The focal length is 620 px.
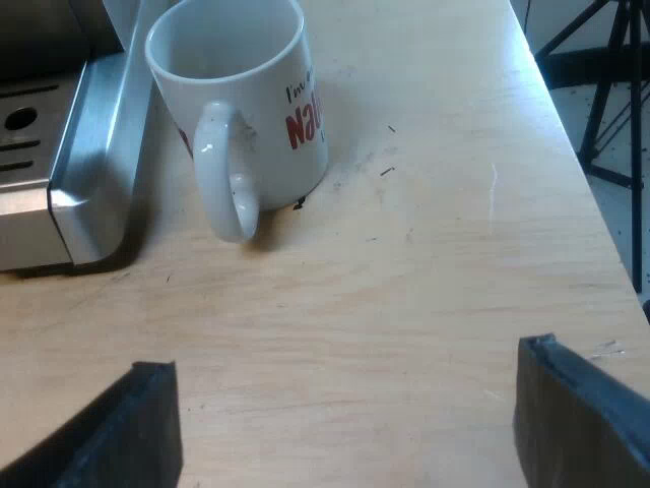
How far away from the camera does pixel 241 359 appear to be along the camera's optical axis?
12.36 inches

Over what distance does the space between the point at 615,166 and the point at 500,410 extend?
1210 mm

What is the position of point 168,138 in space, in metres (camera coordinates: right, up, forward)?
(-0.112, 0.079, 0.422)

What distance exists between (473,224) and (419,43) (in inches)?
6.76

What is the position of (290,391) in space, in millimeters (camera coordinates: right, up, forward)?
(-21, -66, 300)

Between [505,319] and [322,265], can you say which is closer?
[505,319]

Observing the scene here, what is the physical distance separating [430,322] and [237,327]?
100 mm

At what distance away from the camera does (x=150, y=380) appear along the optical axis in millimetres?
101

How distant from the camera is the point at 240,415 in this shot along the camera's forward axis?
0.30 m

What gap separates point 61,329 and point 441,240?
0.21 meters

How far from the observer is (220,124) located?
29.5 cm

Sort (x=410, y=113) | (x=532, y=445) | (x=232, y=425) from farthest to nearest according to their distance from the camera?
(x=410, y=113), (x=232, y=425), (x=532, y=445)

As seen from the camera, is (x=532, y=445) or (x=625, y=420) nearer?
(x=625, y=420)

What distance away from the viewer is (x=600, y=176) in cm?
133.6

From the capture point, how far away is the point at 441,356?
301 millimetres

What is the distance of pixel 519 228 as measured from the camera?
1.122ft

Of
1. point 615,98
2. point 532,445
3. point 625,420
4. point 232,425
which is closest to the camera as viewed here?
point 625,420

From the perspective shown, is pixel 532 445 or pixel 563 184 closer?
pixel 532 445

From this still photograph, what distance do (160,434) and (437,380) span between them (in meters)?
0.21

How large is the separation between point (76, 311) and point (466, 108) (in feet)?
0.88

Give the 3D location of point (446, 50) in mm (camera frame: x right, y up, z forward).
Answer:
(79, 145, 442)

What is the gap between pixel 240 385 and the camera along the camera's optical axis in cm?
30.5

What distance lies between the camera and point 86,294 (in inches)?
13.81
